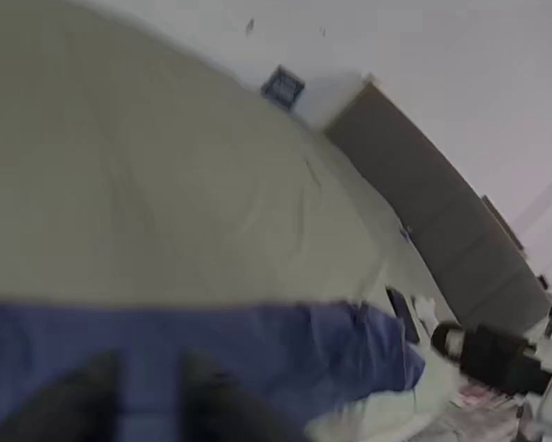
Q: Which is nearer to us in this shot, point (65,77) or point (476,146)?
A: point (65,77)
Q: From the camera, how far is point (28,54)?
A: around 452 millimetres
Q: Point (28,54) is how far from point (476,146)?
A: around 3096 millimetres
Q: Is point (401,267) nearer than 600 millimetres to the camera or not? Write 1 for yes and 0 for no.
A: 0
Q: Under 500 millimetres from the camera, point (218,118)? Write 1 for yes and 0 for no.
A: 0
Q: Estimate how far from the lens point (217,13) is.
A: around 1208 millimetres
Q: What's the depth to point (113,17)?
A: around 866 millimetres
